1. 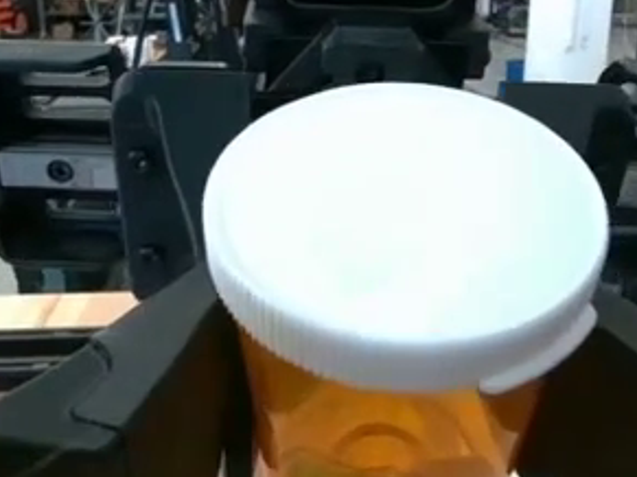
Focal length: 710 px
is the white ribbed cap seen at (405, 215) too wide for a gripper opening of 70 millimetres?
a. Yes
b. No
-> b
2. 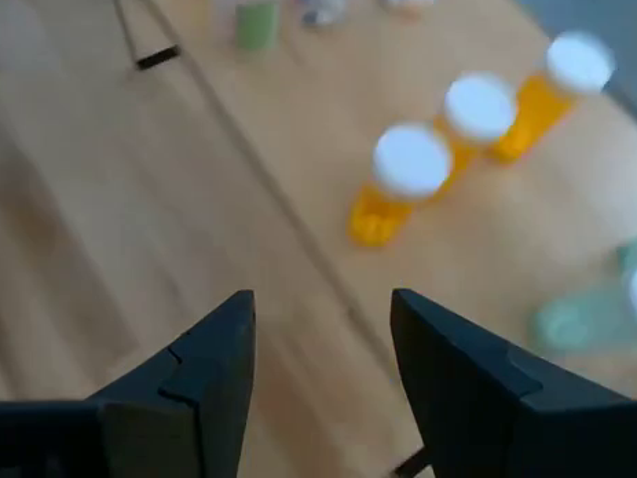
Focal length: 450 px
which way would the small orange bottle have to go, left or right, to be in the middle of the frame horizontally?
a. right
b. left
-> b
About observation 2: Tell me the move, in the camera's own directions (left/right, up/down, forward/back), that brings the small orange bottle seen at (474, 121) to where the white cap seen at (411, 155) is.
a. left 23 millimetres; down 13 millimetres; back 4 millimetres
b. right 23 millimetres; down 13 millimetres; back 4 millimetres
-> a
